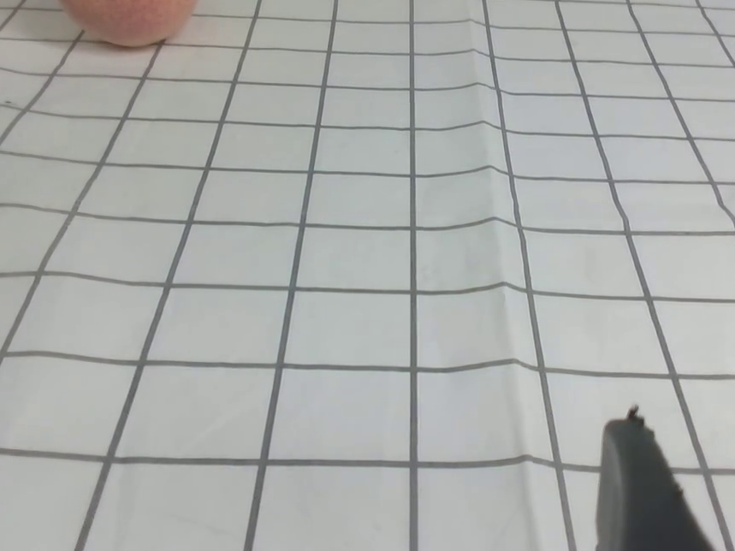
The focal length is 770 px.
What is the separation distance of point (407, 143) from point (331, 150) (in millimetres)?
37

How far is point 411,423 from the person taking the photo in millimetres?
252

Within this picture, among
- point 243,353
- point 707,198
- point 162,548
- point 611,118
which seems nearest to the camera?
point 162,548

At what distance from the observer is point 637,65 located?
1.400 feet

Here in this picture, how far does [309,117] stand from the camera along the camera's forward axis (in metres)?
0.39

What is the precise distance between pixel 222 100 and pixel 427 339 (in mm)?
190

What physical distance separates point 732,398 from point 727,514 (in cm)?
4.7

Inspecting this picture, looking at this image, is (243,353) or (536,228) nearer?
(243,353)

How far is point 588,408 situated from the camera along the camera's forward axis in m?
0.26

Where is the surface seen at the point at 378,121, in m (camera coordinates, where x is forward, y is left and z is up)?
(0.384, -0.006, 0.076)

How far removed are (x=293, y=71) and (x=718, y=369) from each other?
0.870 ft

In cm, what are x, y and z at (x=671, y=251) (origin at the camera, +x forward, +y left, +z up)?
(31.4, -12.5, 1.0)

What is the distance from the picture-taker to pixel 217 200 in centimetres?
33.9

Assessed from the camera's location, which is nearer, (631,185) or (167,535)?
(167,535)

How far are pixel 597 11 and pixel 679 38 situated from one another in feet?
0.18

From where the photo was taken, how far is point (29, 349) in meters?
0.28

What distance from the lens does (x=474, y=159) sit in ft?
1.18

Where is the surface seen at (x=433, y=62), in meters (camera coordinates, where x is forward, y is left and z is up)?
(0.429, -0.036, 0.118)

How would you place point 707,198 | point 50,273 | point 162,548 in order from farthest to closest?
point 707,198, point 50,273, point 162,548

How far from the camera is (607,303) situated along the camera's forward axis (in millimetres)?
292

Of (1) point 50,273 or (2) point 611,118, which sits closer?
(1) point 50,273

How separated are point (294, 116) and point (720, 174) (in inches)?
8.05

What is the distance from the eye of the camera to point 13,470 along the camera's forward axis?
0.792 feet
